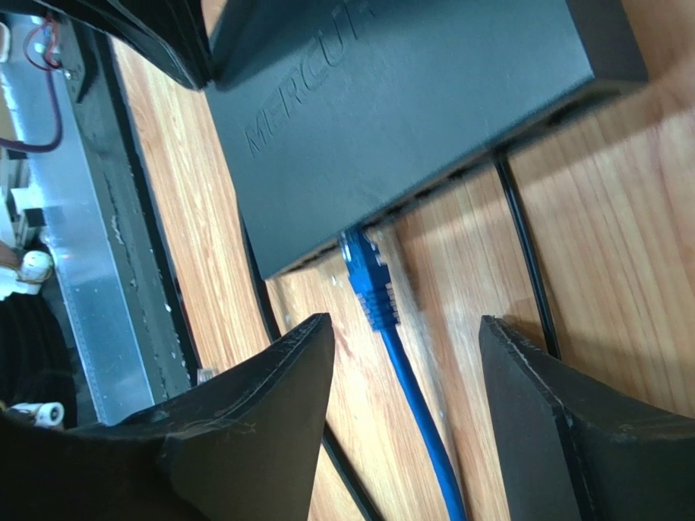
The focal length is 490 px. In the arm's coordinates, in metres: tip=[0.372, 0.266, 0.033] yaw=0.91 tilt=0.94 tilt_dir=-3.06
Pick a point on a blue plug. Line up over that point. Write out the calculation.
Blue plug: pixel (366, 269)
Where the gripper would land: (452, 312)
Gap right in the image: about -0.022 m
Gap up in the image: about 0.014 m
Image right, in the arm's axes = (cos(yaw), sin(yaw)) = (cos(0.91), sin(0.91)) = (0.614, 0.790)
Image up, in the arm's axes = (-sin(yaw), cos(yaw)) = (-0.790, 0.614)
Move = gap right * image right + gap up * image up = -0.022 * (0.614, 0.790) + 0.014 * (-0.790, 0.614) = (-0.025, -0.009) m
New position = tip + move = (0.372, 0.266) + (-0.025, -0.009) = (0.347, 0.257) m
Distance to move = sqrt((-0.025)^2 + (-0.009)^2) = 0.027 m
Lined up already (within 0.02 m)? 0.027 >= 0.02, so no
